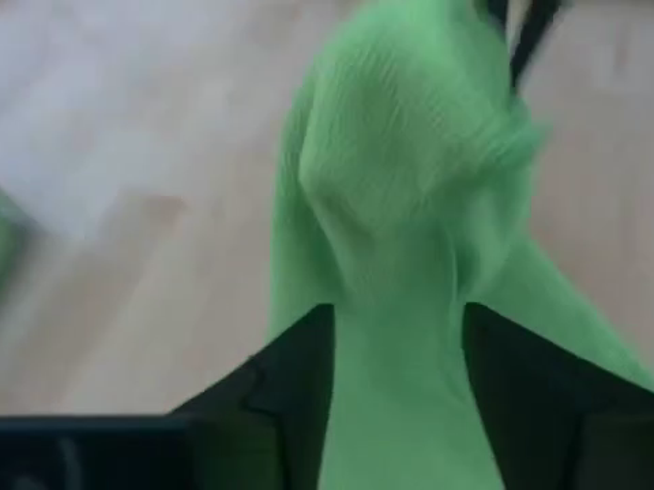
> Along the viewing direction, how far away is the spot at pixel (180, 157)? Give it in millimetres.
About 314 millimetres.
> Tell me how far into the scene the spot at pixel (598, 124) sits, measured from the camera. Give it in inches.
About 10.6 inches.
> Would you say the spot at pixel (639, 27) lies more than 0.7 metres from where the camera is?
Nope.
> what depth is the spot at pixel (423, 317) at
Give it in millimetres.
About 191 millimetres.
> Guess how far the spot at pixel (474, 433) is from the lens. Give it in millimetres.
About 188 millimetres.
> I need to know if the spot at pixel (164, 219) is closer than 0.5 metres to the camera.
Yep.
